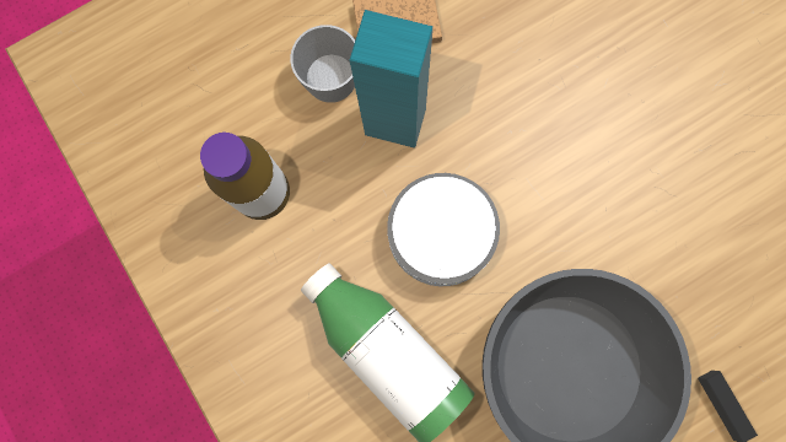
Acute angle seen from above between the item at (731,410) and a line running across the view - 63 degrees
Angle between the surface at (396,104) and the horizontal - 90 degrees
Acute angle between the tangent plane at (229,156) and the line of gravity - 90 degrees
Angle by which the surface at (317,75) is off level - 0 degrees
